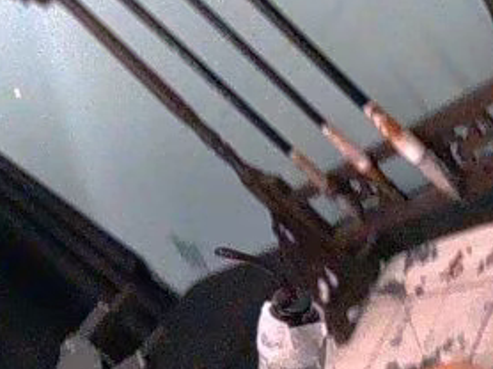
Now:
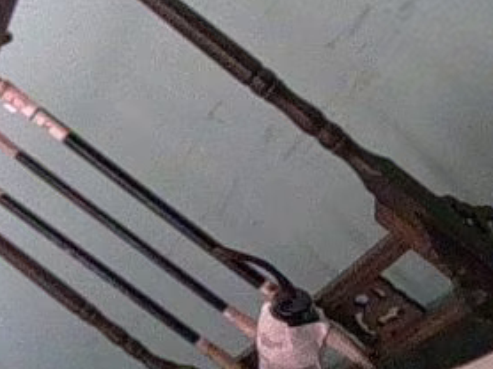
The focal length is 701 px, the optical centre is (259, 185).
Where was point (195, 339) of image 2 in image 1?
[288, 150]
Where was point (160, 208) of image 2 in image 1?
[277, 17]
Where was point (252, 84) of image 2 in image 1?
out of view
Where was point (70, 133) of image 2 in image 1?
out of view
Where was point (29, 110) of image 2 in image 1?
out of view
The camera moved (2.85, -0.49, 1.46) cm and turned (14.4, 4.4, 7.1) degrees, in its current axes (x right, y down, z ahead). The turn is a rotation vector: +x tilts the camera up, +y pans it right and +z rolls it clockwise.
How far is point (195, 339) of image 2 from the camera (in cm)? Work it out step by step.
Match in image 1: (288, 150)
Lens distortion: small
Corrected for the turn = (288, 150) rotated by (-14.4, -4.4, -7.1) degrees = (241, 328)
Disparity in x = 241 - 195 = 46 px
Pixels from centre = 241 - 259 = -18 px
Depth = (focal length × move right - pixels from centre × move ahead) / disparity = (701 × 2.85 - (-18) × 1.46) / 46 = (1997.85 - (-26.28)) / 46 = 2024.13 / 46 = 44.0 cm
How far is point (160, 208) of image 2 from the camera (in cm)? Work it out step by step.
Match in image 1: (277, 17)
Lens distortion: small
Corrected for the turn = (277, 17) rotated by (-14.4, -4.4, -7.1) degrees = (214, 198)
Disparity in x = 214 - 160 = 54 px
Pixels from centre = 214 - 259 = -45 px
Depth = (focal length × move right - pixels from centre × move ahead) / disparity = (701 × 2.85 - (-45) × 1.46) / 54 = (1997.85 - (-65.7)) / 54 = 2063.55 / 54 = 38.2 cm
